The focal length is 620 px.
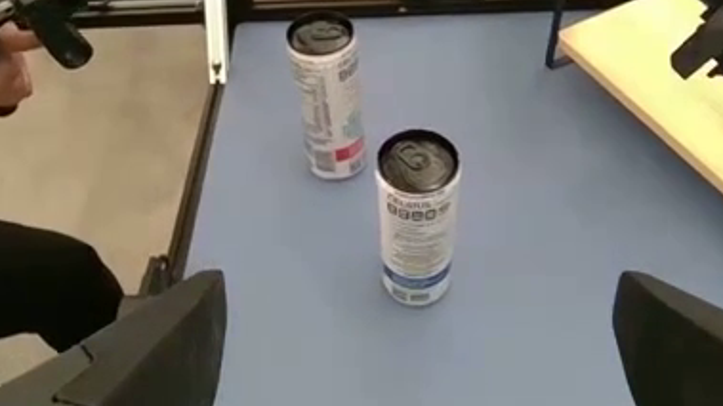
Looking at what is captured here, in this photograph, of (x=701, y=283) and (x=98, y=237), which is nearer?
(x=701, y=283)

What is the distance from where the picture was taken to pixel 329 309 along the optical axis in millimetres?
512

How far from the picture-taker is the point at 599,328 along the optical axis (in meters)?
0.49

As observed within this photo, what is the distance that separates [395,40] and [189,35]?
155.7 cm

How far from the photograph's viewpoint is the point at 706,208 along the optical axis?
54.6 centimetres

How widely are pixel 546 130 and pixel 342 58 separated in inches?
9.51

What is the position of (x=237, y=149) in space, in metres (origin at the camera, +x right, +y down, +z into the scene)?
(-0.124, -0.054, 0.622)

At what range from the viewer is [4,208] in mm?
1697

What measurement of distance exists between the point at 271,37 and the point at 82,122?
1.37 m

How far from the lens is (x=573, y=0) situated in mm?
710

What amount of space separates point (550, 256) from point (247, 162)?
29.9 centimetres

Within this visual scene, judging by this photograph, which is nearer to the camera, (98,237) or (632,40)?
(632,40)

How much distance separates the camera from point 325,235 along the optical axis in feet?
1.82

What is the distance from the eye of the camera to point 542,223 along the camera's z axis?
0.55m

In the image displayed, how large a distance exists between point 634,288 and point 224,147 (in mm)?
561

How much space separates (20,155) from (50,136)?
10.0 centimetres

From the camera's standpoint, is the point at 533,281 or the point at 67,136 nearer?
the point at 533,281

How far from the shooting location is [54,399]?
63 millimetres

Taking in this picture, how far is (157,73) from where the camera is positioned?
1983 millimetres

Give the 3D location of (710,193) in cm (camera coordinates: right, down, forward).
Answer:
(31.8, -0.9, 55.4)

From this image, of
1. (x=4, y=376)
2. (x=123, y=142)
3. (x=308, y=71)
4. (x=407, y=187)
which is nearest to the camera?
(x=407, y=187)

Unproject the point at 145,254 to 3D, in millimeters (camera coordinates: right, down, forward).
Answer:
(-547, 131, 1580)

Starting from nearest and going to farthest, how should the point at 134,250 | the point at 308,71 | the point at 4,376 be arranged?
the point at 308,71 → the point at 4,376 → the point at 134,250
